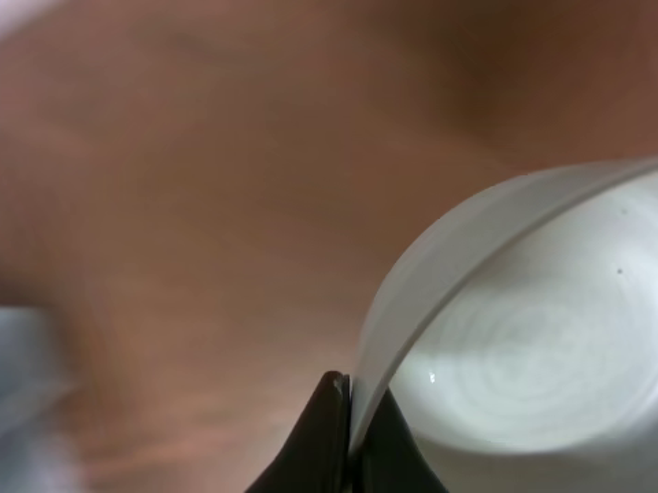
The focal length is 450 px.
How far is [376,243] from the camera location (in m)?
0.271

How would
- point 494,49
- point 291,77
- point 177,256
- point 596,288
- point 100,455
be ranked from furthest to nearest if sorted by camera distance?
point 100,455 > point 177,256 > point 291,77 > point 494,49 > point 596,288

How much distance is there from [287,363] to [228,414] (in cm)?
5.6

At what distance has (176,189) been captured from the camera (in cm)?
29.6

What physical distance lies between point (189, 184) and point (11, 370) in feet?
0.637

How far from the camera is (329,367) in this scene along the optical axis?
284 mm

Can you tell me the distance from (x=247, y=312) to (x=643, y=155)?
0.825 feet

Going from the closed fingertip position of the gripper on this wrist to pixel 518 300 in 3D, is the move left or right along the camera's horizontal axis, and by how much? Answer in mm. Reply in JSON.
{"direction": "right", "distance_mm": 49}

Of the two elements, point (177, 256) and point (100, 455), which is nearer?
point (177, 256)

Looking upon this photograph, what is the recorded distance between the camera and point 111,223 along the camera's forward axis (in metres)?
0.308

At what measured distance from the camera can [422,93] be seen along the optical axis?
25.8 cm

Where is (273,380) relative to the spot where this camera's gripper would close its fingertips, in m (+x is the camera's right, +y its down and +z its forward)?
(-0.040, 0.053, 0.198)

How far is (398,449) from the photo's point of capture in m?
0.063

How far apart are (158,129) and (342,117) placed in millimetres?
122

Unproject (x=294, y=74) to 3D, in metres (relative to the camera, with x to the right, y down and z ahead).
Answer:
(-0.021, -0.105, 0.273)

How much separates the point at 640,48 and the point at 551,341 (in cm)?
20.2

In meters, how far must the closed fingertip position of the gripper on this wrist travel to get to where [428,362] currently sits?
0.039

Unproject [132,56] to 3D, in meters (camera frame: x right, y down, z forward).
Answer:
(-0.128, -0.124, 0.294)

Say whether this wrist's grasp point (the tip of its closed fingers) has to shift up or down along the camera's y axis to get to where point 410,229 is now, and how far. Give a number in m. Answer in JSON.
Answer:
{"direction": "up", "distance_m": 0.045}

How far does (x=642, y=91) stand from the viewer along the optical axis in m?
0.233

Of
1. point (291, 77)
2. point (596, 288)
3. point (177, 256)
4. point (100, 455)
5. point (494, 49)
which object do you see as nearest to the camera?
point (596, 288)

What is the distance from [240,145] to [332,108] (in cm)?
6.3

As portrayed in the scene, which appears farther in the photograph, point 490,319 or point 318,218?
point 318,218

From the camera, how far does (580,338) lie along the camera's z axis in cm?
12.4

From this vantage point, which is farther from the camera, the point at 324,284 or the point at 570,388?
the point at 324,284

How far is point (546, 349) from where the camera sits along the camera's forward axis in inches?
4.93

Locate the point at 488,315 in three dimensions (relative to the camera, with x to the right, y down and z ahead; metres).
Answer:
(0.045, 0.019, 0.122)
